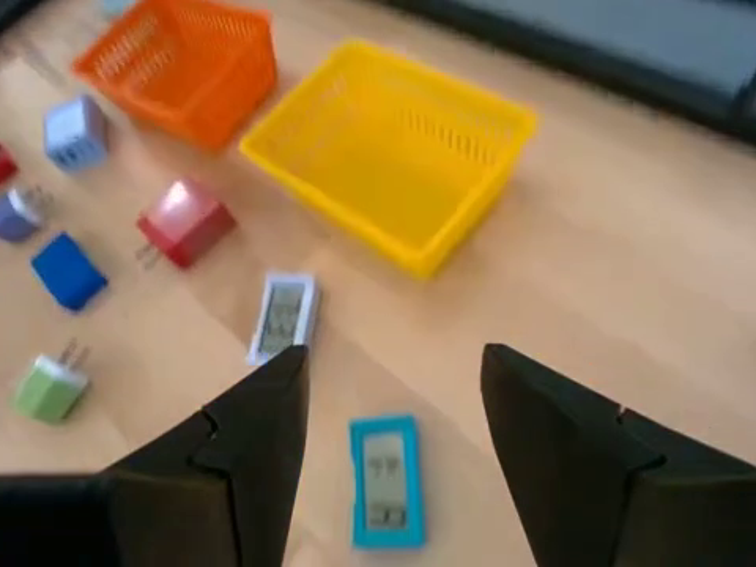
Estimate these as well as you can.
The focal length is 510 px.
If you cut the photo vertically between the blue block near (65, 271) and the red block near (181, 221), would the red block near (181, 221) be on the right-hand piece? Yes.
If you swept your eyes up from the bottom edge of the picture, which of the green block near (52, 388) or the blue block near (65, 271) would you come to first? The green block.
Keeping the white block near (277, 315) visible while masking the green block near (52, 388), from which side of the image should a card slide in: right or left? Left.
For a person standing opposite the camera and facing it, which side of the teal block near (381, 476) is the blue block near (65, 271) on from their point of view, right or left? Right.
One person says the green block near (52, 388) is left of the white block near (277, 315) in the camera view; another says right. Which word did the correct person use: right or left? Left.
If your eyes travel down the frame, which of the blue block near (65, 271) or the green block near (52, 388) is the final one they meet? The green block.
